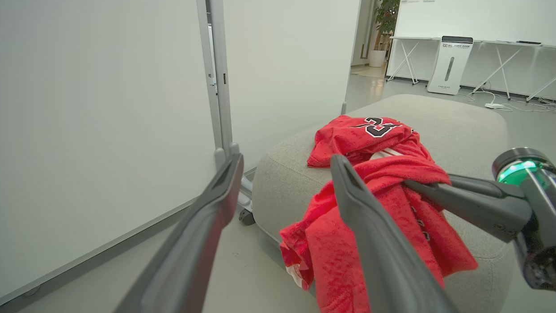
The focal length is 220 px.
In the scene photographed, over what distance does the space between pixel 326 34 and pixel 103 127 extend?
1.009 metres

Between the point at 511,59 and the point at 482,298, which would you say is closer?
the point at 482,298

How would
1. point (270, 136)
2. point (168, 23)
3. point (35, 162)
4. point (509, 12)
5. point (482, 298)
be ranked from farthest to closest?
point (509, 12), point (270, 136), point (168, 23), point (35, 162), point (482, 298)

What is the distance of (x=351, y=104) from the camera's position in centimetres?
231.9

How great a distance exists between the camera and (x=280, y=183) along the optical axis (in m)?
0.529

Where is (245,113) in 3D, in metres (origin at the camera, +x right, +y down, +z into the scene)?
(-0.127, -0.167, 0.850)

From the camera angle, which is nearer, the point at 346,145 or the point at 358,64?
the point at 346,145

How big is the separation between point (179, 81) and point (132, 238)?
0.539m

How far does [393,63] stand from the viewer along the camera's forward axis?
3.242m

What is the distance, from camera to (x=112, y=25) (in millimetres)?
472

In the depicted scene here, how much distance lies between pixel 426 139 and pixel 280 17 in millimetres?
667

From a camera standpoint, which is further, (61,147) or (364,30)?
(364,30)

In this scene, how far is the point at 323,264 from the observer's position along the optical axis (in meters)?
0.178

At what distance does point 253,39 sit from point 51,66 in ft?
1.837

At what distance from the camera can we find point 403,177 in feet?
0.581

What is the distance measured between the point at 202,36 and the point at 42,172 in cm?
52.3

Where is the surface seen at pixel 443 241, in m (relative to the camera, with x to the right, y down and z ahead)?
(0.122, 0.063, 0.159)

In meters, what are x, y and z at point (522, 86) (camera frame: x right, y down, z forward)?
(2.868, -0.822, 2.357)

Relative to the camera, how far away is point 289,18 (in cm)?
85.0

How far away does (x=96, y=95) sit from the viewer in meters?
0.494

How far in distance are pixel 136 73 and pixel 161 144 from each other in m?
0.205

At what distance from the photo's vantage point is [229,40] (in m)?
0.701

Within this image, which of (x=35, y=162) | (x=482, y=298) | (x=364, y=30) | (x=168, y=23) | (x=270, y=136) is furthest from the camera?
(x=364, y=30)
